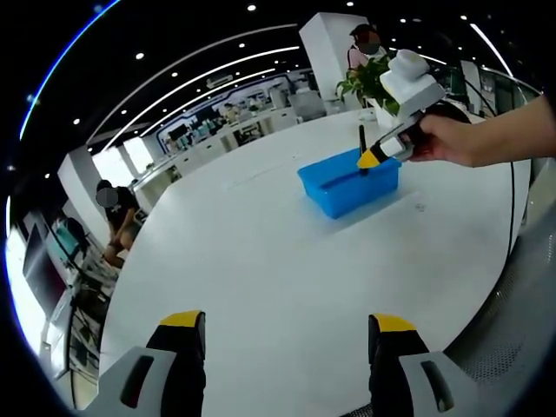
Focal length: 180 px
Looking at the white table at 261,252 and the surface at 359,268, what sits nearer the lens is the surface at 359,268.
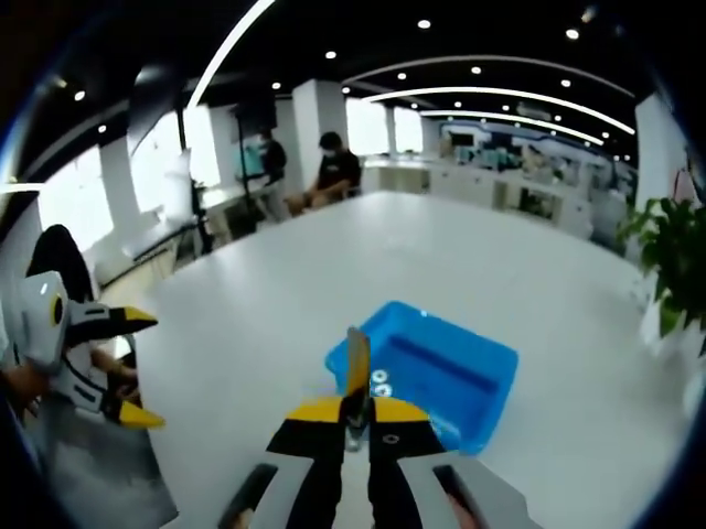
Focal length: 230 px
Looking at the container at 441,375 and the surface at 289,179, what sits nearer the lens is the container at 441,375.
